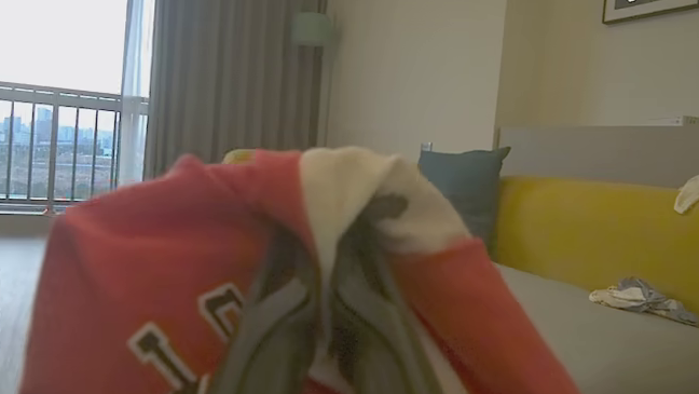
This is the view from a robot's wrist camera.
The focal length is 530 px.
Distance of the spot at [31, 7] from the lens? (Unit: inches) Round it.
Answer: ~122 inches
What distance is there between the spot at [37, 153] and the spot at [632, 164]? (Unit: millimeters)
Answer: ~3257 millimeters
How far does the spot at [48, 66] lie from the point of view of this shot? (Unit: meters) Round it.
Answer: ~3.20 meters
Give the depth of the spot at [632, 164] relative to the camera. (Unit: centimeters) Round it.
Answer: ~181 centimeters
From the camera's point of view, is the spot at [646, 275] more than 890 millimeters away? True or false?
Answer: true
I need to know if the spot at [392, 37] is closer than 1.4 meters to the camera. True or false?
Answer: false
